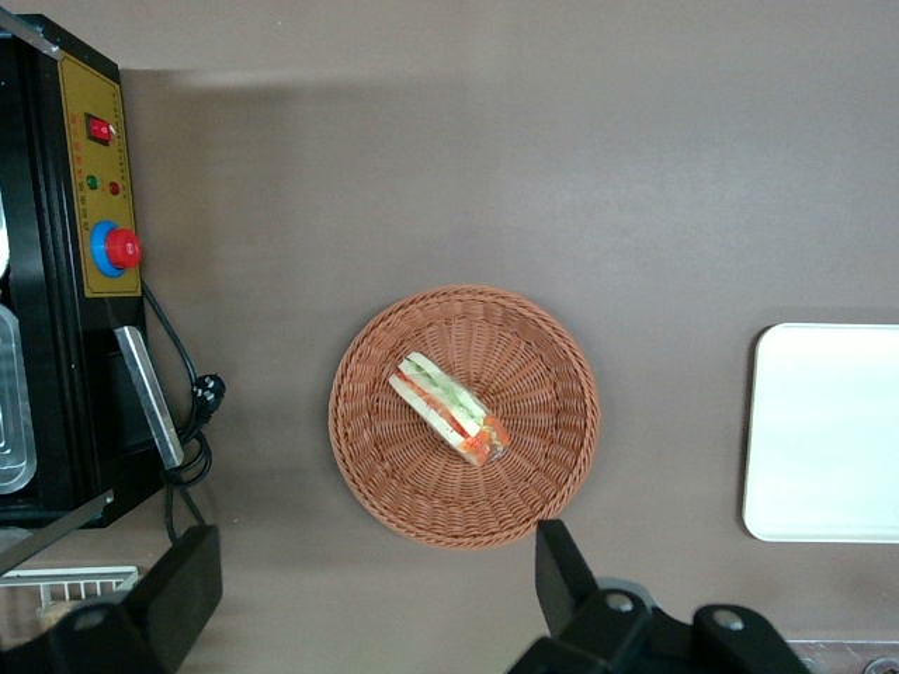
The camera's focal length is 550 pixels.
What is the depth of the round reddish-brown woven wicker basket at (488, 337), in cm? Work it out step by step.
Actual span ≈ 29.3 cm
Opposite edges: (329, 417), (599, 417)
Span in the image = 599 - 329 = 270 px
Depth = focal length · actual span / span in the image = 550 · 29.3 / 270 = 59.7 cm
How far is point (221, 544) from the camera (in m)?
0.665
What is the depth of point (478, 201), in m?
0.619
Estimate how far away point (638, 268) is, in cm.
62.7
